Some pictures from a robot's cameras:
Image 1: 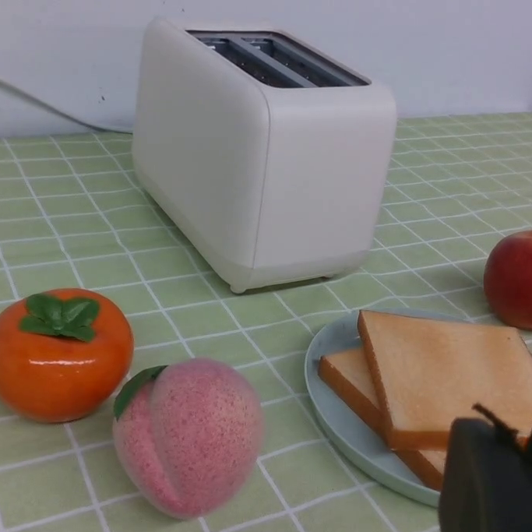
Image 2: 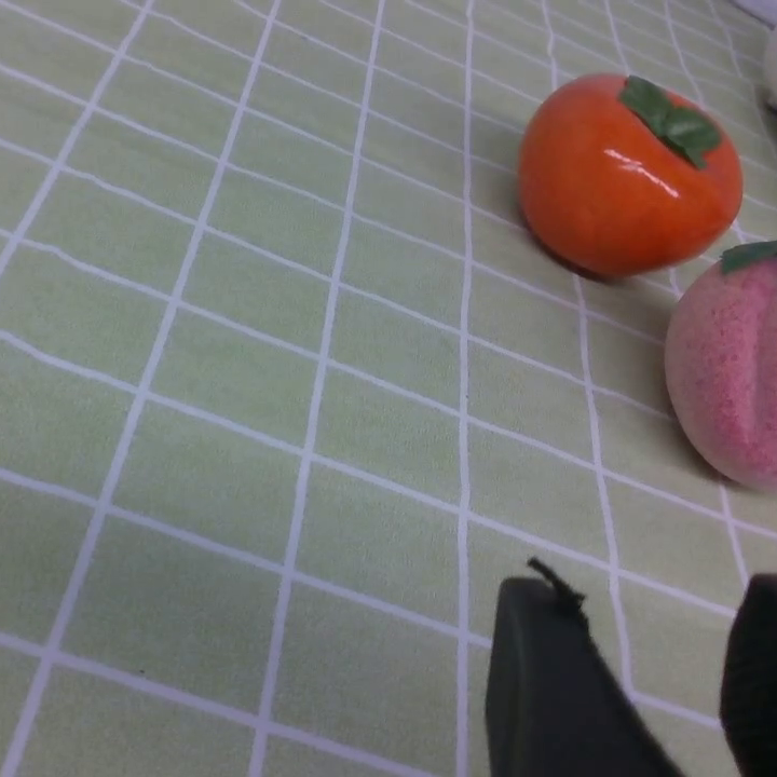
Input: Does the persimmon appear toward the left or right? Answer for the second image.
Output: Right.
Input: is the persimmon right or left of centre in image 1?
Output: Left.
